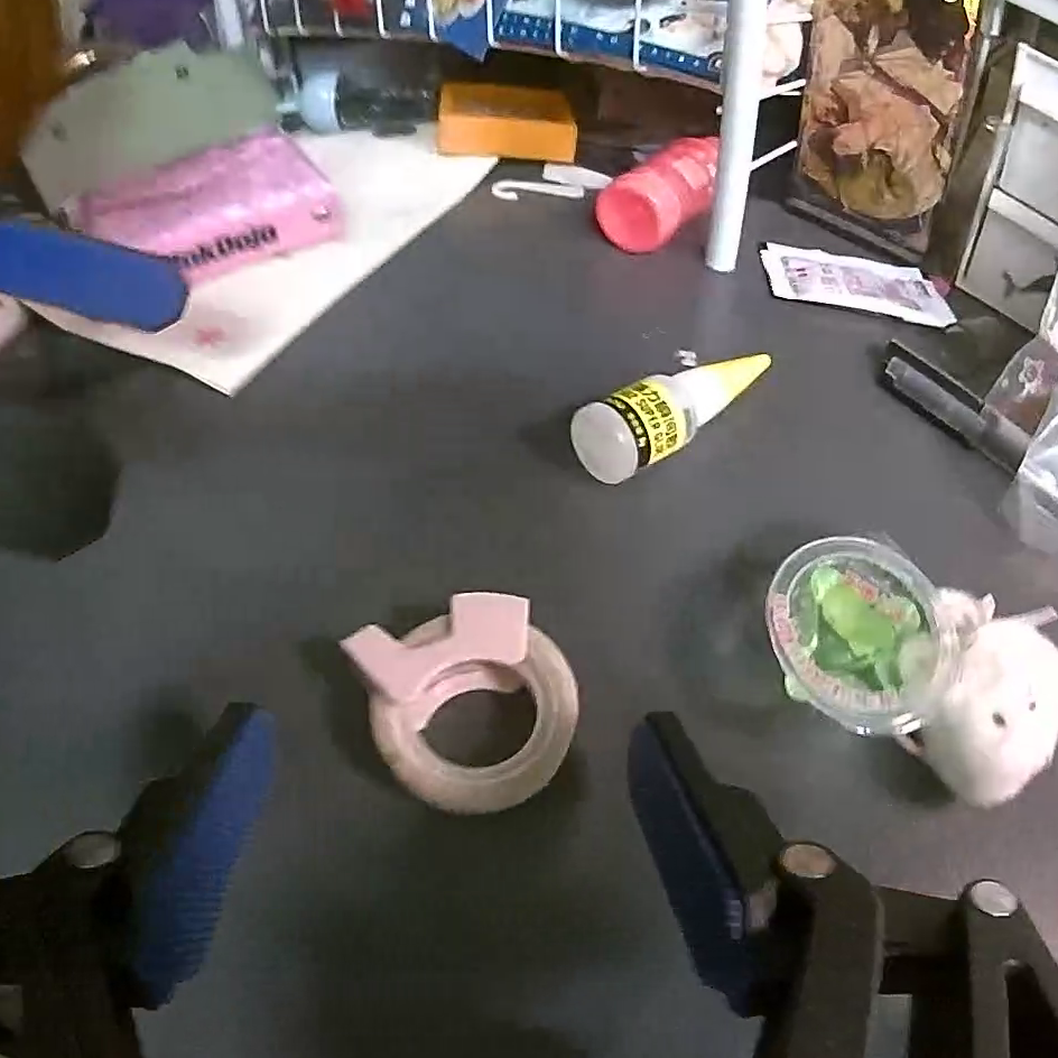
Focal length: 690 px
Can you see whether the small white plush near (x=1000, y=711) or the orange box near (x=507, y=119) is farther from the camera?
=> The orange box.
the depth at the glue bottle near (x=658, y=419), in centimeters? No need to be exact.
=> Roughly 17 centimeters.
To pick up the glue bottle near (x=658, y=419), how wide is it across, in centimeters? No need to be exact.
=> Roughly 2 centimeters.
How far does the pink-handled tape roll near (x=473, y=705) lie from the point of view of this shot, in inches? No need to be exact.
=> Roughly 6 inches.
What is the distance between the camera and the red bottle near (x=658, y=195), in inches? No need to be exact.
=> Roughly 9 inches.
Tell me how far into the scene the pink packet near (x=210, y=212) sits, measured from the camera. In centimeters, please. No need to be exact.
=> Roughly 25 centimeters.
